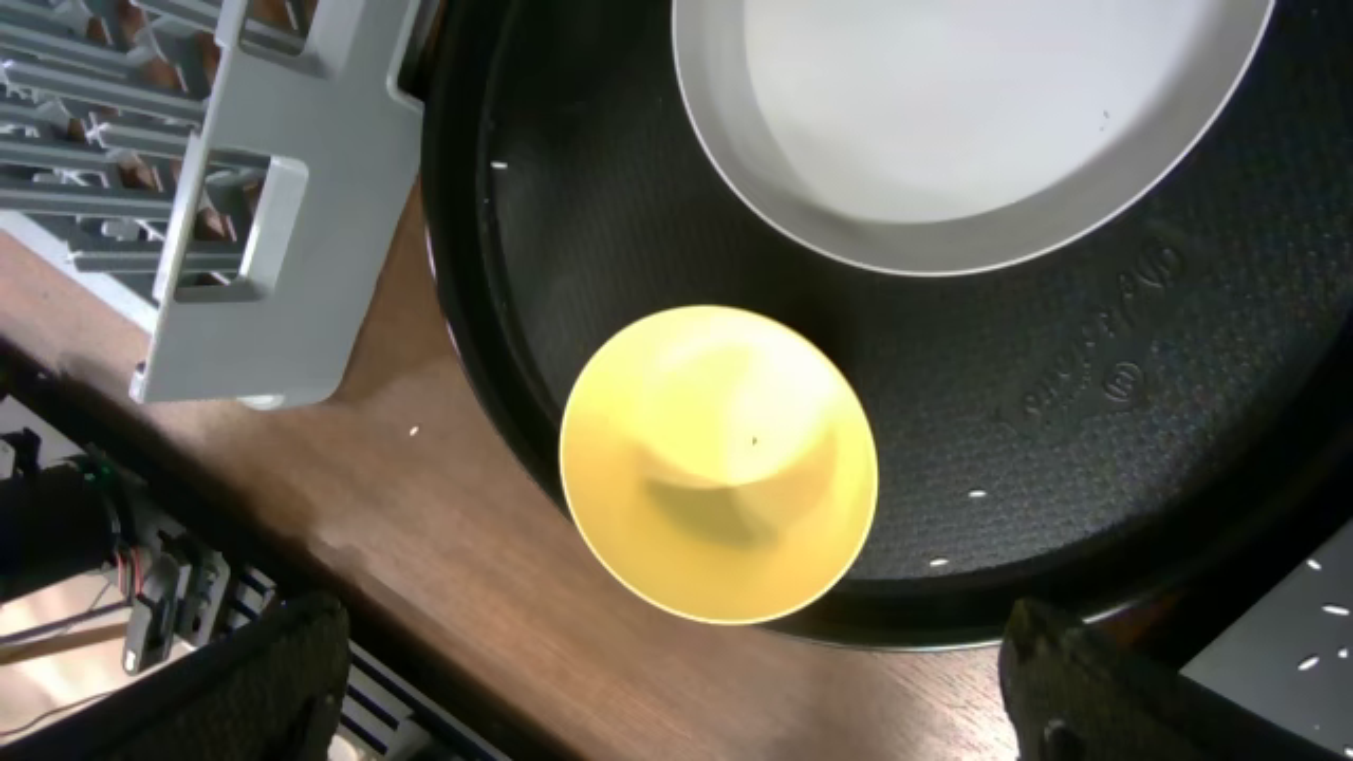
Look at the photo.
Q: Which one is deeper in the image, the round tray seen at (1100, 423) or the yellow bowl seen at (719, 466)? Answer in a sentence.
A: Out of the yellow bowl seen at (719, 466) and the round tray seen at (1100, 423), the one further from the camera is the yellow bowl.
Q: Do you know how wide the yellow bowl seen at (719, 466) is? Answer in a sentence.
A: Width-wise, the yellow bowl seen at (719, 466) comes in at 12.1cm.
Q: In the actual world, the plate seen at (962, 117) is how far from the yellow bowl seen at (719, 466)? Answer in a sentence.
A: The distance of the plate seen at (962, 117) from the yellow bowl seen at (719, 466) is about 16.5cm.
